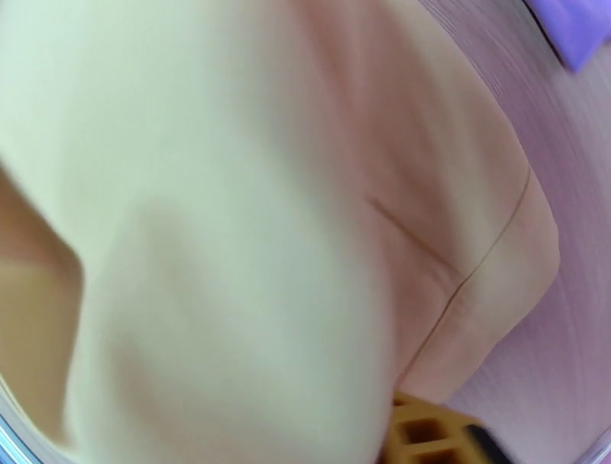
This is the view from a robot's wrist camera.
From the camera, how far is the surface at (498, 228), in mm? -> 109 millimeters
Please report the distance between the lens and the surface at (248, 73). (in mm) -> 92 millimeters
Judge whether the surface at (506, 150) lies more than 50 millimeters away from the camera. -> Yep
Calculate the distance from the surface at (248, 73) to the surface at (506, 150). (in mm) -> 100 millimeters
